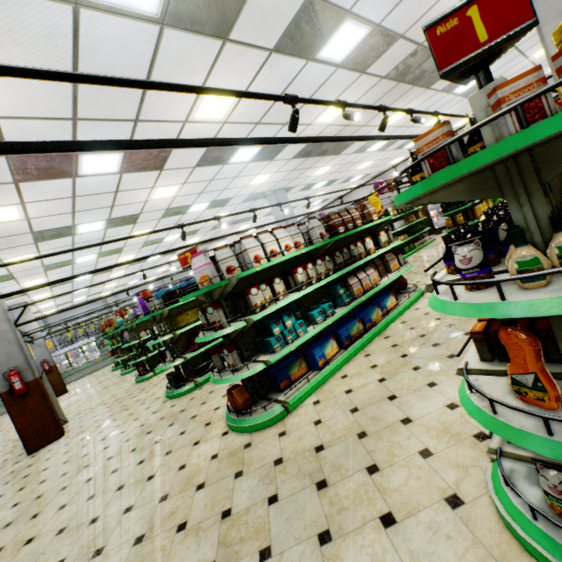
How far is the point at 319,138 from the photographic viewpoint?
3010 millimetres

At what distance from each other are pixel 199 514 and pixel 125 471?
203 centimetres

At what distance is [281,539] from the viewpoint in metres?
2.02

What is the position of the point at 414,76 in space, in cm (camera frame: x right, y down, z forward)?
(344, -525, 722)

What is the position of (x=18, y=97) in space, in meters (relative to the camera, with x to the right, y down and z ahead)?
(-3.27, -2.30, 3.51)

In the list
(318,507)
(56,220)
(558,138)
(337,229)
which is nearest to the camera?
(558,138)

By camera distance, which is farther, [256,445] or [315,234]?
[315,234]

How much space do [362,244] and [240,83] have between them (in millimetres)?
3616

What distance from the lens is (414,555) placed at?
1.60 m

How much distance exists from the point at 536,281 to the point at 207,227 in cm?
1414

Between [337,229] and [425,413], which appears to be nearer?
[425,413]

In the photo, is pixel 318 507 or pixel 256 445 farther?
pixel 256 445

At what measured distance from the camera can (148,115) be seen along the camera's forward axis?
15.5 feet

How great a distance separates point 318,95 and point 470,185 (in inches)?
240

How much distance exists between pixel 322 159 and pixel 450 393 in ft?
32.5

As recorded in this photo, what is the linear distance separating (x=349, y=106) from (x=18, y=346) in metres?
8.57

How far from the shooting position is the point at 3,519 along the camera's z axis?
3.97m

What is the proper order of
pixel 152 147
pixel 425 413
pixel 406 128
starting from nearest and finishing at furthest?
pixel 152 147 < pixel 425 413 < pixel 406 128

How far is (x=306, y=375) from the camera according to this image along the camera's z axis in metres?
4.24

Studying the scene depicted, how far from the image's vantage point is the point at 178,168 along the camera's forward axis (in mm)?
6930

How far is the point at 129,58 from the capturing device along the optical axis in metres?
3.60

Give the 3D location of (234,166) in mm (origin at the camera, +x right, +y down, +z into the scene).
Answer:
(-1341, -3333, 8172)

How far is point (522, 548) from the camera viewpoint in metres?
1.45
